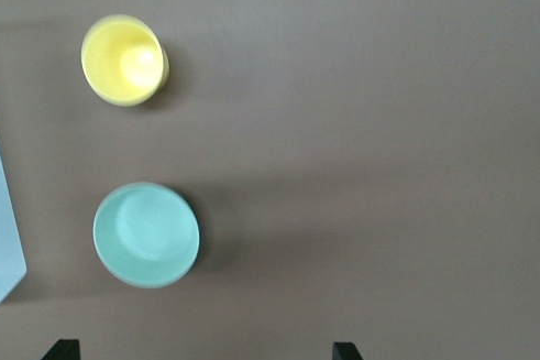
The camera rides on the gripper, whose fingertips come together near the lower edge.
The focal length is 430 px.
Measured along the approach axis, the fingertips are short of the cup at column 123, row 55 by 31.4 centimetres.
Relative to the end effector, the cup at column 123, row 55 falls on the left.
